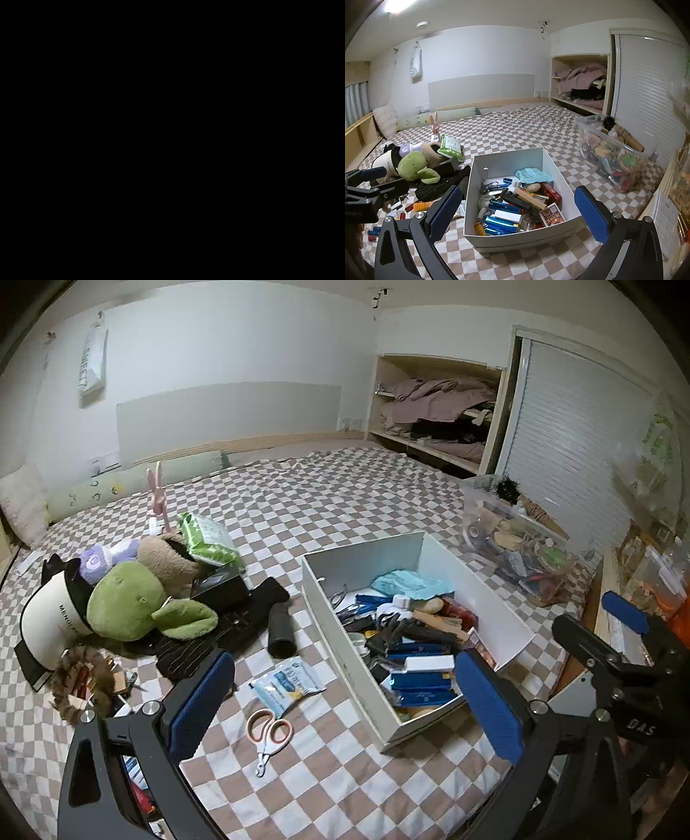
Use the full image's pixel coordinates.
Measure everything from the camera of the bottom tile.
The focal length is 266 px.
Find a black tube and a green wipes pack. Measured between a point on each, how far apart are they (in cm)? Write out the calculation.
Black tube: at (280, 628), depth ≈ 40.5 cm
Green wipes pack: at (206, 538), depth ≈ 48.0 cm
Gap across the image ≈ 23.5 cm
Depth gap = 48.0 − 40.5 = 7.5 cm
Distance = √(gap across the image² + depth gap²) = √(23.5² + 7.5²) = 24.7 cm
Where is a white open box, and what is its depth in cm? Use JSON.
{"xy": [366, 560], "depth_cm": 50.0}
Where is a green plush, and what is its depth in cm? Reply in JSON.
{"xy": [134, 602], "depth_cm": 33.1}
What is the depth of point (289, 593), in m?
0.487
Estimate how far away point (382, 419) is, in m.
1.439
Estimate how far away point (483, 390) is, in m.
0.904
